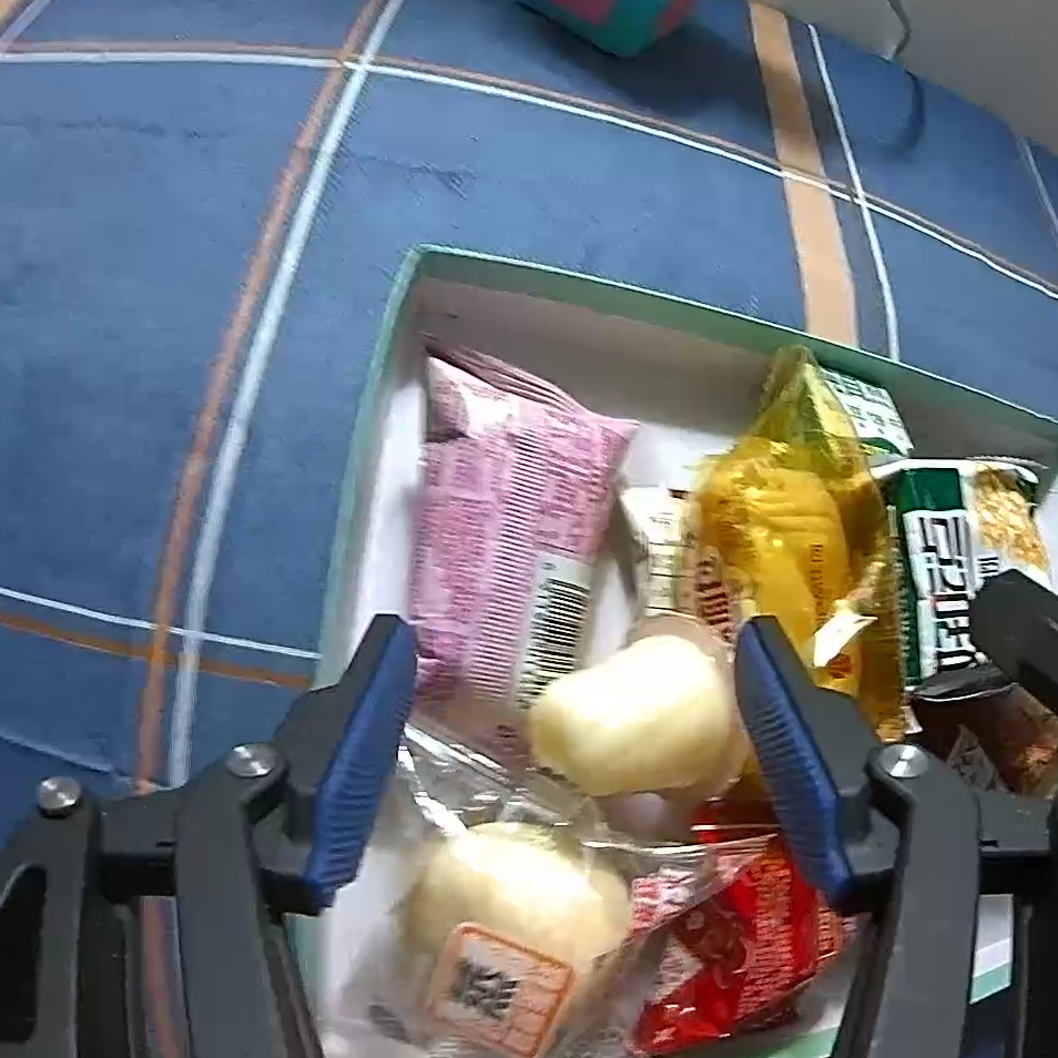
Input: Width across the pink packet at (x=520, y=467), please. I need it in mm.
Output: 43 millimeters
